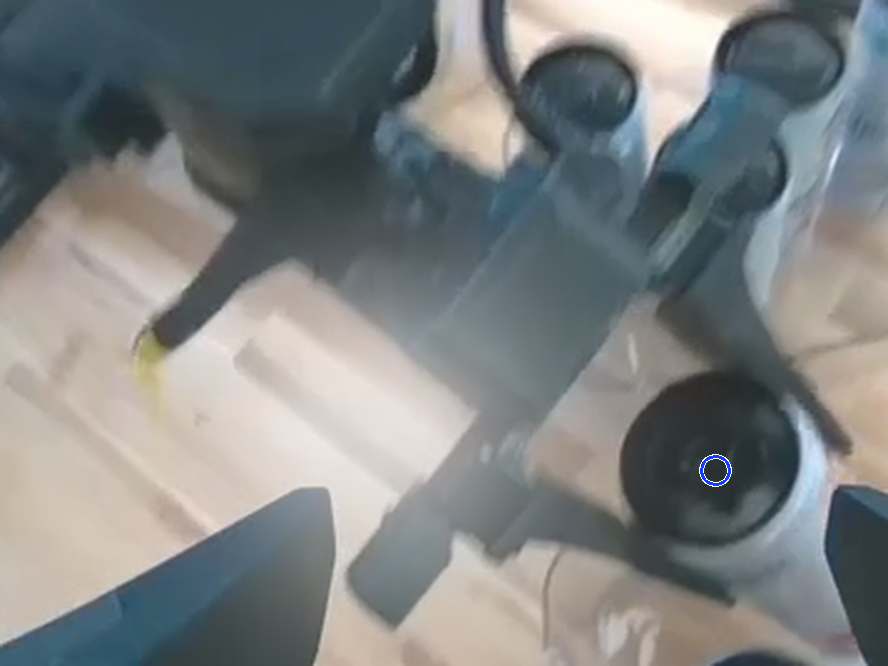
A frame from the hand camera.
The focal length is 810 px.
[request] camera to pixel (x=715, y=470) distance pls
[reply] Approx. 22.6 cm
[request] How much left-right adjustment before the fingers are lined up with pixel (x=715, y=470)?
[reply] Right 4.5 cm
